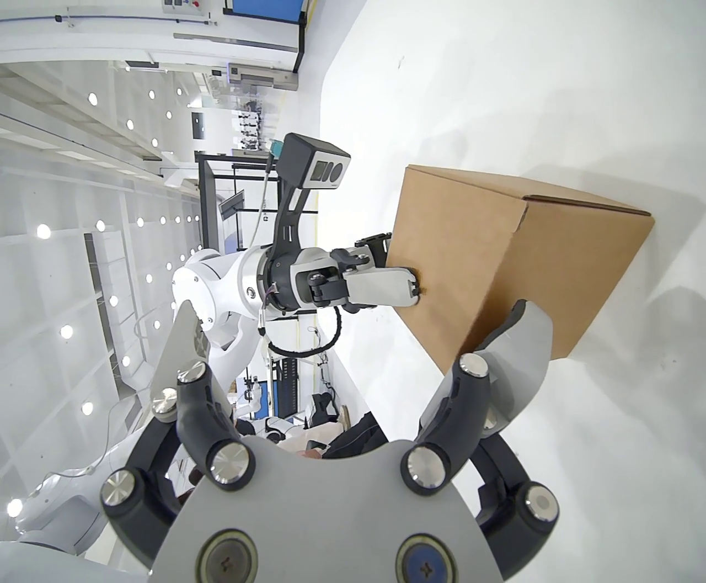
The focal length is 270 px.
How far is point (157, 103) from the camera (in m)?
4.268
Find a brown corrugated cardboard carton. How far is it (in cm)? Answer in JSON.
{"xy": [483, 242], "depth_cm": 10.1}
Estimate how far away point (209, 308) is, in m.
0.264
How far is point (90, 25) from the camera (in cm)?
220.0
